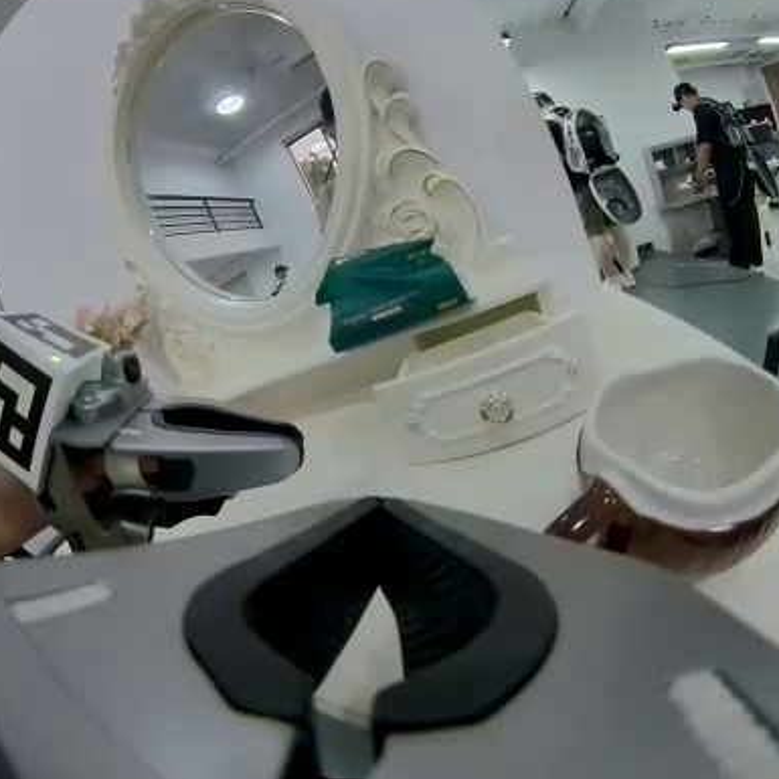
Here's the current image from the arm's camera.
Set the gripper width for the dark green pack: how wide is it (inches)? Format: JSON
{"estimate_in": 3.2}
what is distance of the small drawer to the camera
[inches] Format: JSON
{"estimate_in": 7.7}
